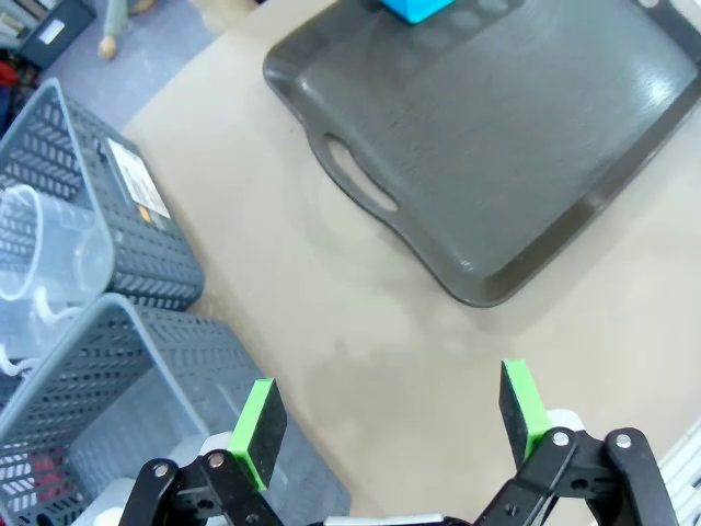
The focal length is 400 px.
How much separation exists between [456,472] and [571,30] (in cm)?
40.4

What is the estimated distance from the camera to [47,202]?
0.817ft

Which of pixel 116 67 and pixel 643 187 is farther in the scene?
pixel 116 67

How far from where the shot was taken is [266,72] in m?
0.311

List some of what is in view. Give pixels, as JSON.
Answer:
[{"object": "clear plastic beaker", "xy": [49, 258]}, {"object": "grey mesh basket", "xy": [154, 242]}]

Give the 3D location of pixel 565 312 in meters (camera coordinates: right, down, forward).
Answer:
(0.161, 0.034, 0.275)

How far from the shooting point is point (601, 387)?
0.861 feet

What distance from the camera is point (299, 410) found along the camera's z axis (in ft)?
1.003

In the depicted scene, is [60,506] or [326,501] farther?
[60,506]

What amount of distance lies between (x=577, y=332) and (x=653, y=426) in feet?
0.384

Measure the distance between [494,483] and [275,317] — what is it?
223 millimetres

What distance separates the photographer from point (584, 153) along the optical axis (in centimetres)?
27.8

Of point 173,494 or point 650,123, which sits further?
point 650,123

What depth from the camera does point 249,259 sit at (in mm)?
327

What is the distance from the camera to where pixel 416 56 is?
0.314m

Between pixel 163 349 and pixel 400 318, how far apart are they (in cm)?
17.1

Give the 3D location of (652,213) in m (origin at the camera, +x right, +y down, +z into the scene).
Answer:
(0.249, -0.047, 0.266)

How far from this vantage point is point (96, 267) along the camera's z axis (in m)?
0.302
